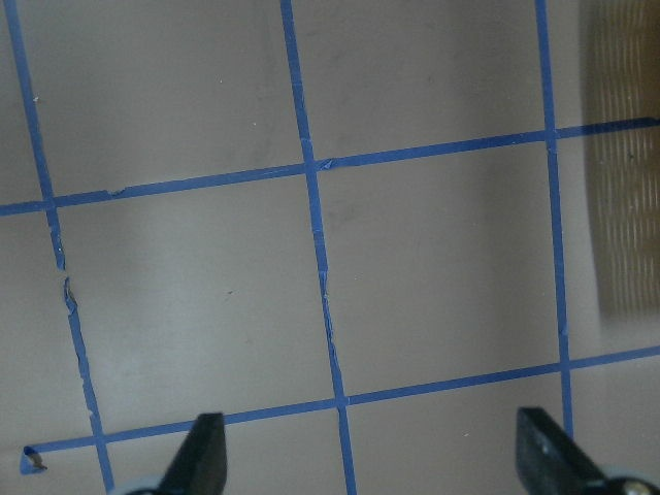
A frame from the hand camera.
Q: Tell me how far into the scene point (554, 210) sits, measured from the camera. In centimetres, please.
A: Estimated at 48.0 cm.
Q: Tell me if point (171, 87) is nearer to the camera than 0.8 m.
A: yes
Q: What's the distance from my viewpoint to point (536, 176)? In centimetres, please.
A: Approximately 47.3 cm.
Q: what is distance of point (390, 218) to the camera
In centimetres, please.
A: It's about 47.0 cm away.
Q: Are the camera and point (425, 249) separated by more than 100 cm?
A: no
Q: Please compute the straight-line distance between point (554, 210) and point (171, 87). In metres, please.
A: It comes to 0.387 m.
